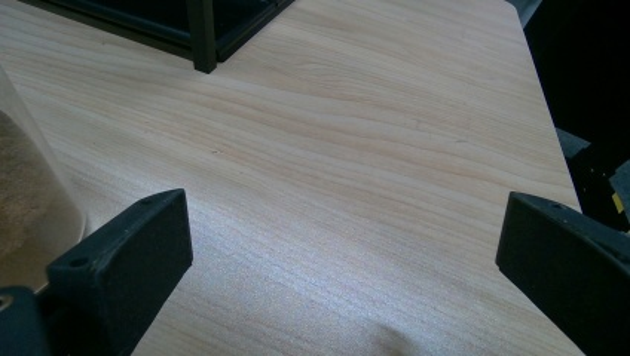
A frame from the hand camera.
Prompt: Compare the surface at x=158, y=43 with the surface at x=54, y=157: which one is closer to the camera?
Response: The surface at x=54, y=157

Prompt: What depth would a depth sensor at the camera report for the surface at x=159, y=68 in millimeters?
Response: Roughly 261 mm

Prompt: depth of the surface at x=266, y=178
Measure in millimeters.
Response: Roughly 203 mm

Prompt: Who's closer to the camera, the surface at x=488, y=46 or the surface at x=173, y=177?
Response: The surface at x=173, y=177

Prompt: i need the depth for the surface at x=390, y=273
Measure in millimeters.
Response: Roughly 174 mm

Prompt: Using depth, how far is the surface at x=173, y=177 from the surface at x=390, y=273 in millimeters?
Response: Roughly 137 mm

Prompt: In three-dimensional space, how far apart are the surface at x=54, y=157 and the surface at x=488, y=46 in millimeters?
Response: Roughly 449 mm

